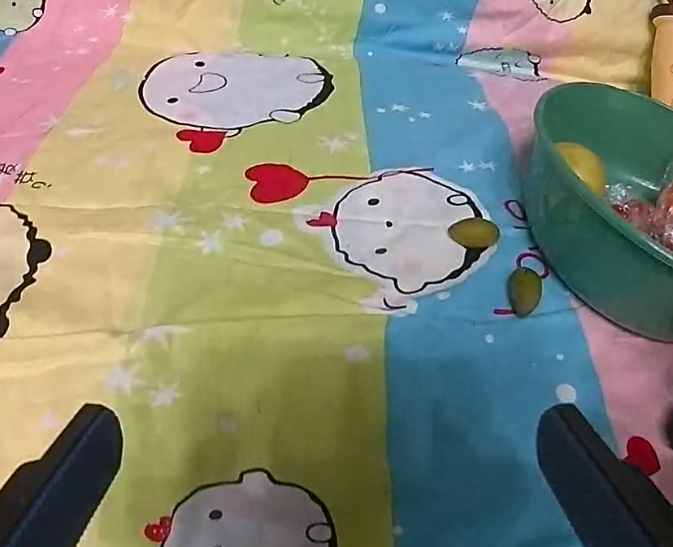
Q1. In this picture, how far from the camera is point (290, 225), in inches? Roughly is fine.
A1. 12

Q2. In this picture, how far from the camera is point (352, 403), in inches? Roughly is fine.
A2. 9

Q3. In this picture, how far from the camera is point (175, 389), in inches? Roughly is fine.
A3. 8

Q4. In this picture, how far from the camera is point (398, 144), in inches? Roughly is fine.
A4. 14

Q5. In this picture, how far from the camera is point (339, 456), in inches? Roughly is fine.
A5. 8

Q6. In this picture, how far from the camera is point (125, 223), in inches? Roughly is fine.
A6. 11

Q7. Is point (4, 387) more distant from the camera than 13 inches? (Y/N)
A7. N

Q8. In the actual world, point (339, 456) is how far from point (398, 144), in inches? Roughly is fine.
A8. 10

